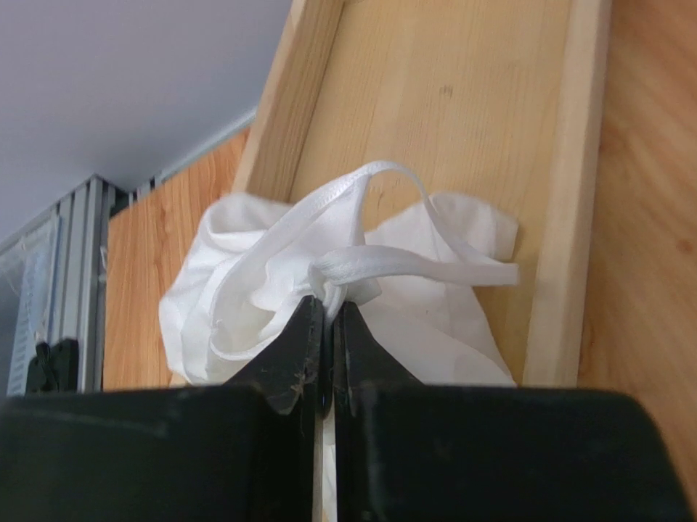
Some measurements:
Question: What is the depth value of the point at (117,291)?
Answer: Maybe 0.465 m.

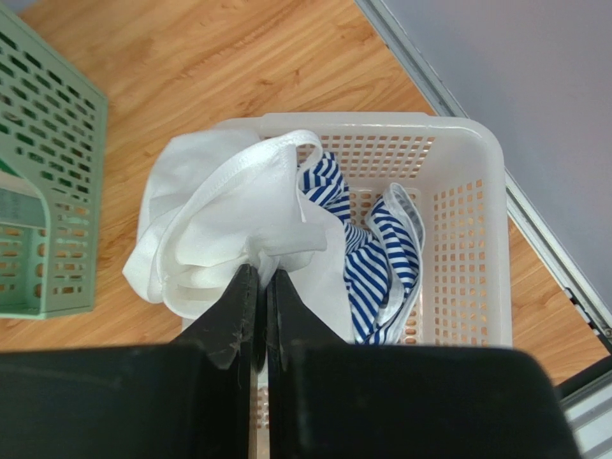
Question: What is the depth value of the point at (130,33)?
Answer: Maybe 0.488 m.

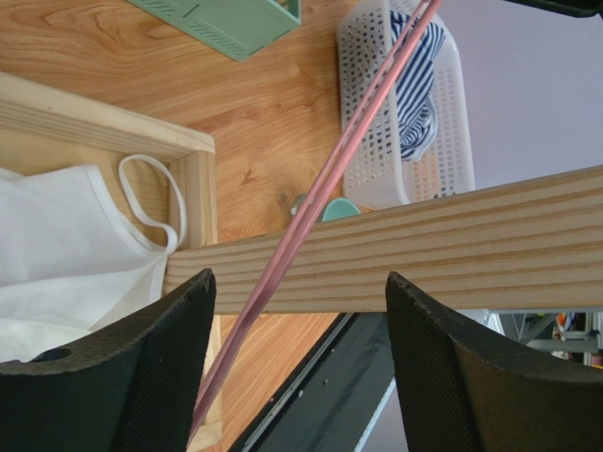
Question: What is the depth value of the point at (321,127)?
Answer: Maybe 0.544 m.

